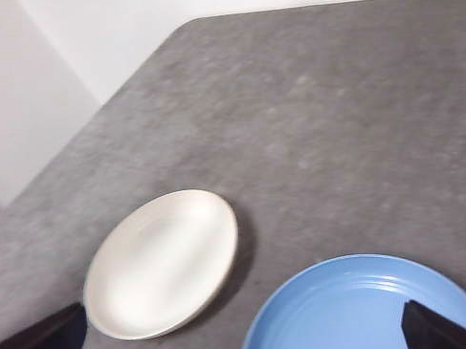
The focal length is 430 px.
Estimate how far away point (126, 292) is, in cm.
51.1
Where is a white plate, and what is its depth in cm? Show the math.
Location: (163, 263)
Edge pixels: (98, 328), (225, 202)
Size in pixels = sqrt((225 - 98)^2 + (328 - 202)^2) = 179 px
Actual size: about 19.6 cm
Depth = focal length * actual size / size in pixels = 430 * 19.6 / 179 = 47.1 cm
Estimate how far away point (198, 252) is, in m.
0.50
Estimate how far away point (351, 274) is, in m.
0.39
